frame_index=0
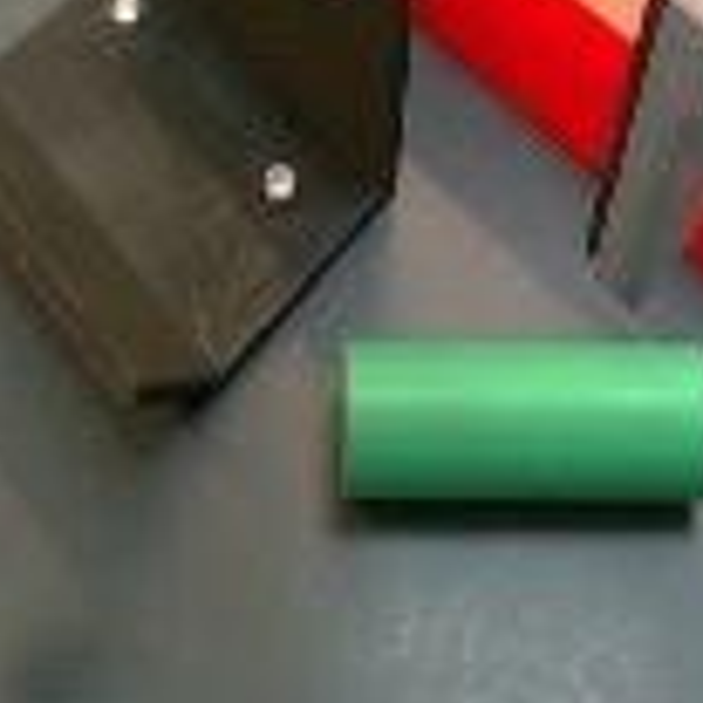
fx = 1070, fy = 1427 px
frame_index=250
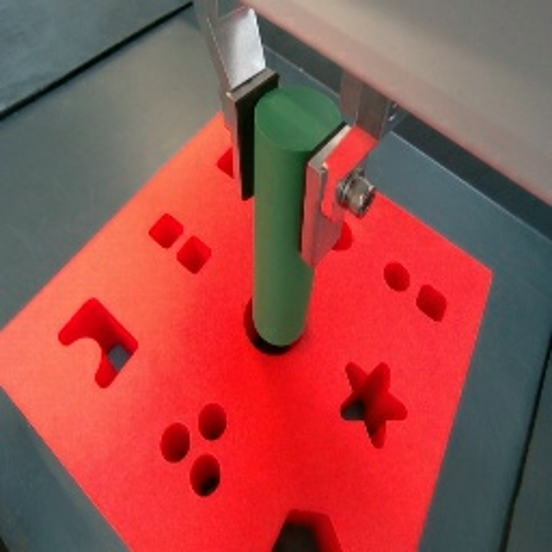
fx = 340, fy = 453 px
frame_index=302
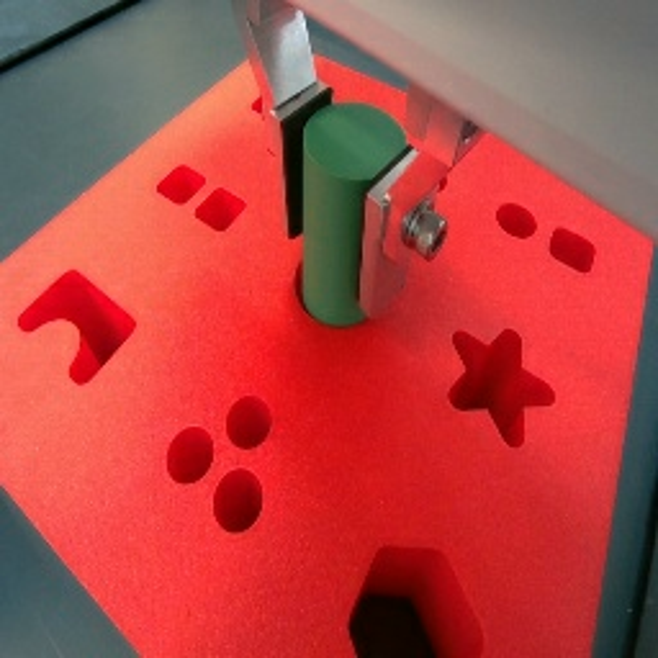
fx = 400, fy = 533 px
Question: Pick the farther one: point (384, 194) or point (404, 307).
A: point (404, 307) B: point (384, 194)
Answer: A: point (404, 307)

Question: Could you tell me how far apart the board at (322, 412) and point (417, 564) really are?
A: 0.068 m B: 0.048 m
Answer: B: 0.048 m

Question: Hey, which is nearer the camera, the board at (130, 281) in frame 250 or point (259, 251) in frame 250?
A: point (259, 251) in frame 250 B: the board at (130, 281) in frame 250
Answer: A: point (259, 251) in frame 250

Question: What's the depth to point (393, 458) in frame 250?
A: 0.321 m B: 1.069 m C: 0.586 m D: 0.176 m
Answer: D: 0.176 m

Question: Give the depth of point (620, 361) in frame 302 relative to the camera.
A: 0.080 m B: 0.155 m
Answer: B: 0.155 m

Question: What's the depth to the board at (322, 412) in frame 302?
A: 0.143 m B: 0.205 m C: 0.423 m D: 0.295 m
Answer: A: 0.143 m

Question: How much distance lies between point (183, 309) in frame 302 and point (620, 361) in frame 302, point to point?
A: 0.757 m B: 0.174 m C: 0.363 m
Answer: B: 0.174 m

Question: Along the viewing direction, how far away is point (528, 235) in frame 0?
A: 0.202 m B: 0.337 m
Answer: B: 0.337 m

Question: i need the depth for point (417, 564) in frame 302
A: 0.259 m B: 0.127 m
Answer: B: 0.127 m

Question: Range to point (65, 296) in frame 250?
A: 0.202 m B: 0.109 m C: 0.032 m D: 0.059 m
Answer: A: 0.202 m

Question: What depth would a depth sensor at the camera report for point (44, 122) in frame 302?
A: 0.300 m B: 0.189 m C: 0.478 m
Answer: A: 0.300 m

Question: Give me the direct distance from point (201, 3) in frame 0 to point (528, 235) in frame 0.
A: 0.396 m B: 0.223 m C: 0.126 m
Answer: C: 0.126 m

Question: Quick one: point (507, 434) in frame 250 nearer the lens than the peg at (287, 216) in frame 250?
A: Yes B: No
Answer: B: No

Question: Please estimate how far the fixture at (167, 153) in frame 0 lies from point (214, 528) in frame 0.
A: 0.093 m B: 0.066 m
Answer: A: 0.093 m

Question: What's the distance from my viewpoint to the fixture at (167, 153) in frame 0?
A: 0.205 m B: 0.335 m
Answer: B: 0.335 m

